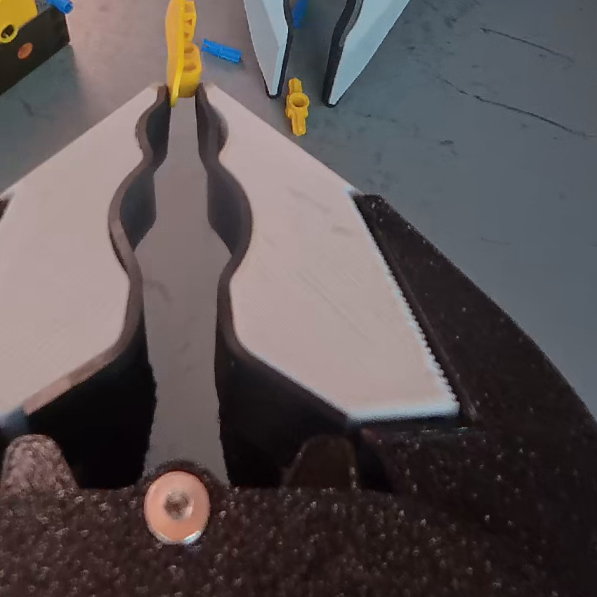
From this vantage point, how far off is the surface at (302, 467)?
[A] 4.0cm
[B] 2.4cm
[C] 6.6cm
[C]
distance from camera to the surface at (275, 319)?
[A] 7.9cm
[B] 15.6cm
[A]
From where this photo was taken, how far away is the surface at (388, 391)?
[A] 1.0cm
[B] 7.5cm
[C] 3.8cm
[D] 2.0cm
[B]
For this image, determine the depth of the surface at (305, 324).
[A] 12.4cm
[B] 7.9cm
[C] 19.3cm
[B]
Camera-to-surface at (86, 209) range?
[A] 4.9cm
[B] 8.8cm
[B]
If you measured straight from the surface at (151, 48) to the surface at (86, 209) with a ruler, what would you get?
[A] 14.1cm
[B] 26.9cm
[A]
Less than 50cm between the lens and the surface at (380, 61)?
[A] Yes
[B] No
[A]
Distance of the surface at (151, 48) from the lens?
[A] 20.0cm
[B] 110.2cm
[C] 35.3cm
[D] 62.4cm
[A]
